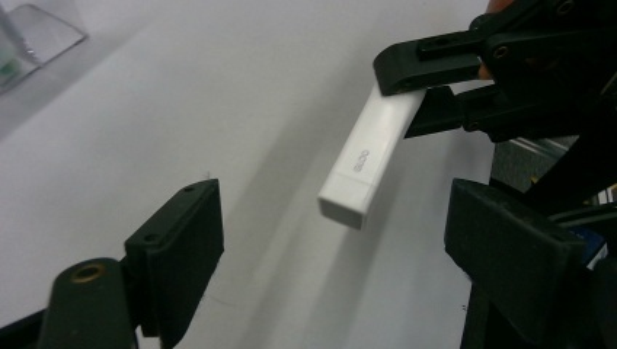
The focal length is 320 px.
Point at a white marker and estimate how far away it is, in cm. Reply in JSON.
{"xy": [389, 112], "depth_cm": 13.3}
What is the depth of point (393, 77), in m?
0.132
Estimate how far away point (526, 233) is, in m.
0.069
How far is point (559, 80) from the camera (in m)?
0.150
